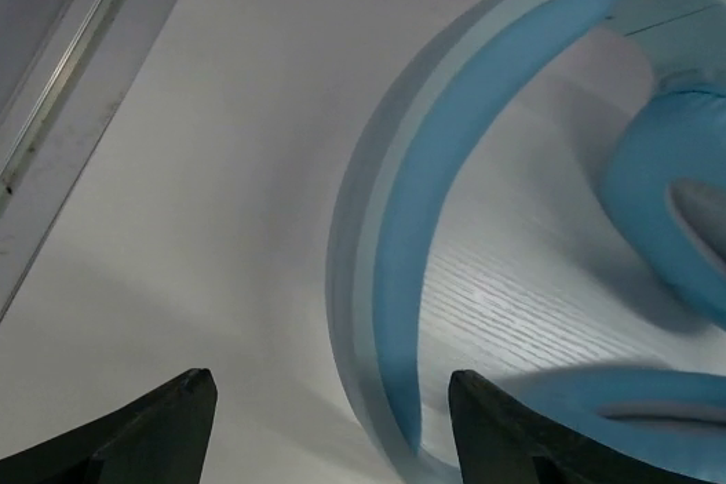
For someone facing the lens head-on, which arm, left or right, could reach the headphones without crossing their body? left
Is the left half of the image free of the ear cup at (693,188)? yes
